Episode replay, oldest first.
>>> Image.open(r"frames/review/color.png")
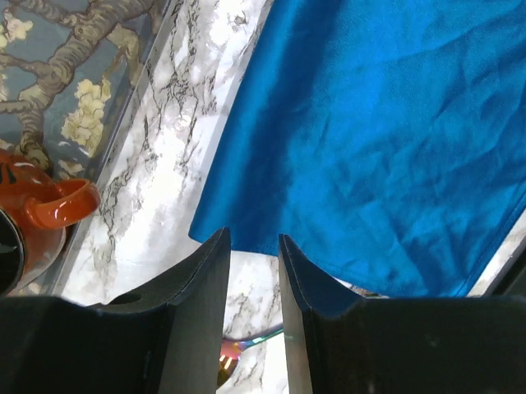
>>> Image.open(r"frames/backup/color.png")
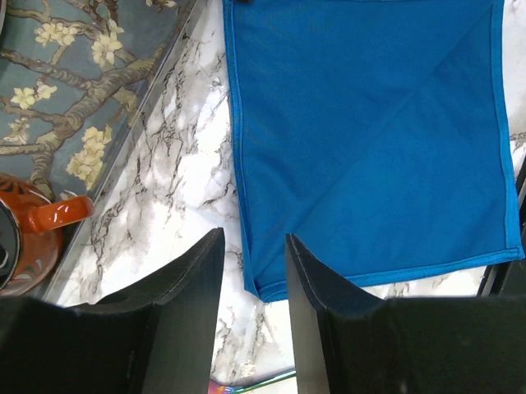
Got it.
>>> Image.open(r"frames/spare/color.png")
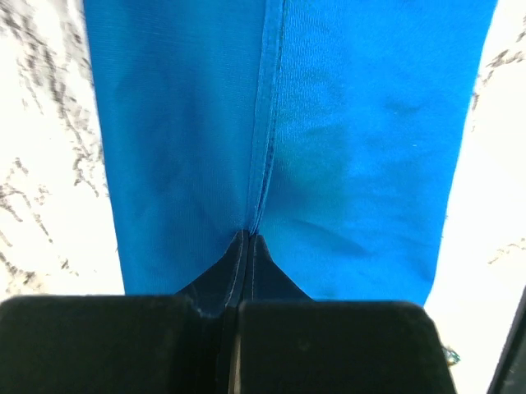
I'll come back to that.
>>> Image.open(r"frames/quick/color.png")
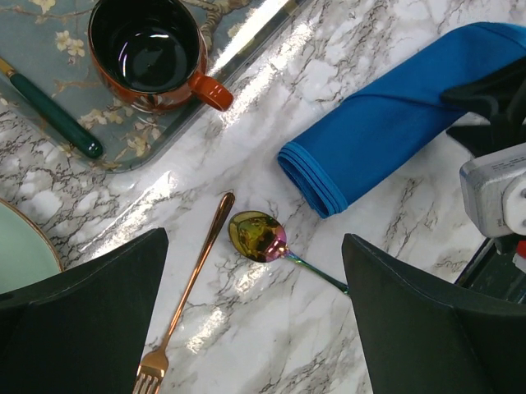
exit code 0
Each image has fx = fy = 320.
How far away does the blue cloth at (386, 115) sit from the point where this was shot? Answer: The camera is 29.2 cm from the blue cloth at (386, 115).
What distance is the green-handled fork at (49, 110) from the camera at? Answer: It's 24.6 cm away.
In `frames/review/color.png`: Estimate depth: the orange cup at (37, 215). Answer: The depth is 14.9 cm.
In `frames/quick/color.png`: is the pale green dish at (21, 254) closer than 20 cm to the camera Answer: no
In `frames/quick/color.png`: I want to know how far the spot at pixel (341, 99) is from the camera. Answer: Roughly 31.5 cm from the viewpoint.
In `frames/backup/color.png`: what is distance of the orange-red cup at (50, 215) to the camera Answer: 17.5 cm, roughly.
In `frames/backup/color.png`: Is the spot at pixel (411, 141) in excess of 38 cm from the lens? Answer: no
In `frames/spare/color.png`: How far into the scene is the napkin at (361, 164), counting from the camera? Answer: Approximately 15.4 cm.
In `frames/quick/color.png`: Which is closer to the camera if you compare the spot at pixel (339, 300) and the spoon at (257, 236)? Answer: Closer: the spoon at (257, 236)
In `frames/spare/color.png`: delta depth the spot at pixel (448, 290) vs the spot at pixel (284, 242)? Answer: It's 3.7 cm deeper.
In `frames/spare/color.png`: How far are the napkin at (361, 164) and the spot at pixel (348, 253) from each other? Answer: That's roughly 4.9 cm.
